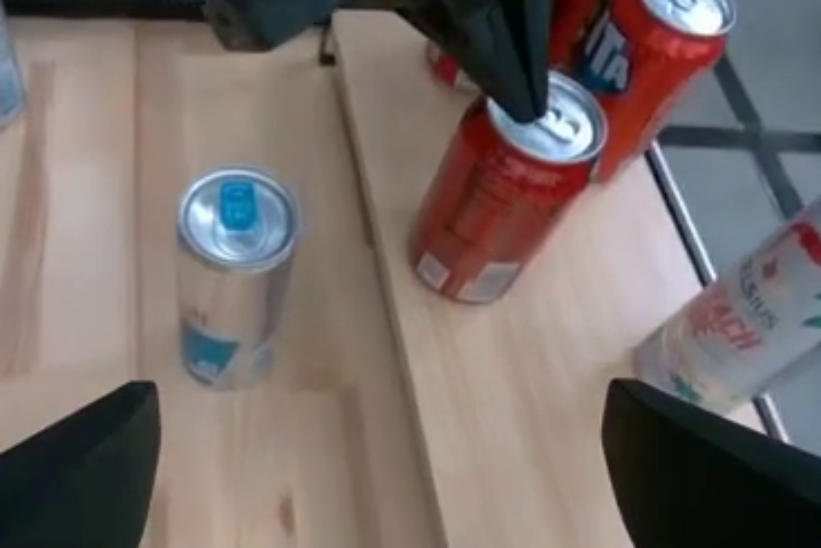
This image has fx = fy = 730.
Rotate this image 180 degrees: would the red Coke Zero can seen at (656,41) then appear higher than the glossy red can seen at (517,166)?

no

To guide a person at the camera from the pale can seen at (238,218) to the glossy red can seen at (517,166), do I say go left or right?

right

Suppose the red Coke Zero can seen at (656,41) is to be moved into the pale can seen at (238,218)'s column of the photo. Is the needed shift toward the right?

no

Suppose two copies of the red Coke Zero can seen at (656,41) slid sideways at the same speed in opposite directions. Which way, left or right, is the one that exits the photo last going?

left

